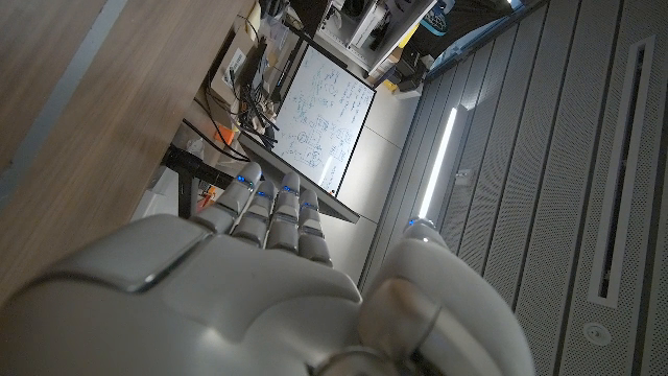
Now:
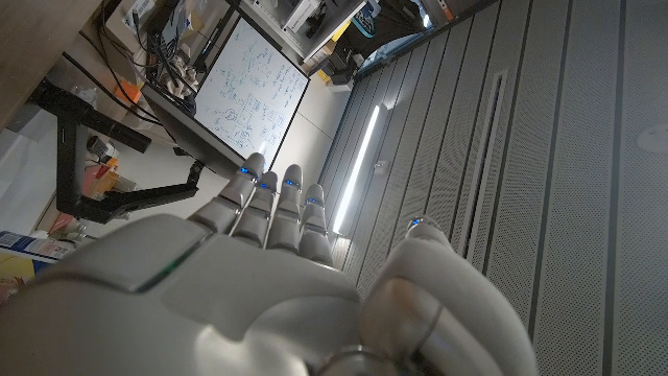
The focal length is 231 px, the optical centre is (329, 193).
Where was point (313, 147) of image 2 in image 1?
[381, 159]
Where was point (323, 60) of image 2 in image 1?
[388, 69]
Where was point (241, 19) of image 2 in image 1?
[309, 46]
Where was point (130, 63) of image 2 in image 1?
[228, 113]
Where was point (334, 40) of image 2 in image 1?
[401, 46]
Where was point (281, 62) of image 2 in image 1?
[347, 79]
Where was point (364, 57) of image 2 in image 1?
[434, 57]
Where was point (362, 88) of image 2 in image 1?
[434, 90]
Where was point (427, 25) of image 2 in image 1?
[514, 5]
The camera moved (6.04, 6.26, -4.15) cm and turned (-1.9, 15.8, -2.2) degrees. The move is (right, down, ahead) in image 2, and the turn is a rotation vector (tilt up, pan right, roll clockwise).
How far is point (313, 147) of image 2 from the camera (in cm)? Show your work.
Same point in image 1: (381, 159)
Lens distortion: small
Corrected for the turn = (381, 159) rotated by (1.9, -15.8, 2.2) degrees = (318, 153)
Shift in y = 153 - 147 = 6 px, too small to triangulate
Depth: about 275.6 cm
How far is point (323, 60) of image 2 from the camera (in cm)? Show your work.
Same point in image 1: (388, 69)
Lens distortion: small, but non-square pixels can throw off triangulation
Depth: about 239.5 cm
